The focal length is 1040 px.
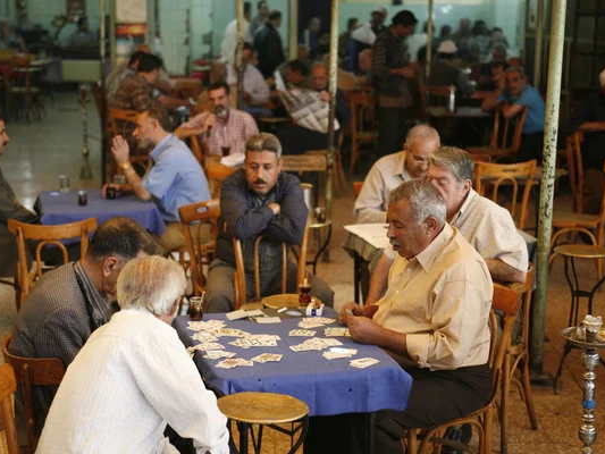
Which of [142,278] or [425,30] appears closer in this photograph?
[142,278]

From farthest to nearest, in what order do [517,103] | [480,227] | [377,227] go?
[517,103] > [377,227] > [480,227]

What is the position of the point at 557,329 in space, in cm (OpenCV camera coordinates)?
(150, 60, 612)

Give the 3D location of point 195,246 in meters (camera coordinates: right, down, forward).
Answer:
(-0.61, 0.11, 5.94)

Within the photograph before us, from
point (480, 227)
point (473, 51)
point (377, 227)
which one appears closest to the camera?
point (480, 227)

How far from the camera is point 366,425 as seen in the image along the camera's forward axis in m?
3.49

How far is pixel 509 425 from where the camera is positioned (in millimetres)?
4742

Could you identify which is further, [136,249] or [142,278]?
[136,249]

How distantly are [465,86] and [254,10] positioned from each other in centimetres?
357

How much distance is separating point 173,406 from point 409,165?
3099mm

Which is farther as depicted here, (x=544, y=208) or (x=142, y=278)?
(x=544, y=208)

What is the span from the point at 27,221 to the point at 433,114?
535cm

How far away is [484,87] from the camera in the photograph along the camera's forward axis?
40.7 ft

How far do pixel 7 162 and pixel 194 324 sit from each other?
9.39 metres

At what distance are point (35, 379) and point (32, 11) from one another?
14.2 m

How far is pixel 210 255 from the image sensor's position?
6.07 m

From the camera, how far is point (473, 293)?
3.59 metres

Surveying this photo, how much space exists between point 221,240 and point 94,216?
1.04 m

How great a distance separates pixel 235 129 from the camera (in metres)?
8.21

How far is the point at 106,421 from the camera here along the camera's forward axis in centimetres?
273

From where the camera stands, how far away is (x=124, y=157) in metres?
6.19

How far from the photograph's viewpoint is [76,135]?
49.3 ft

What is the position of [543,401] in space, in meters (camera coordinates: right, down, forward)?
(1.17, 0.85, 5.05)
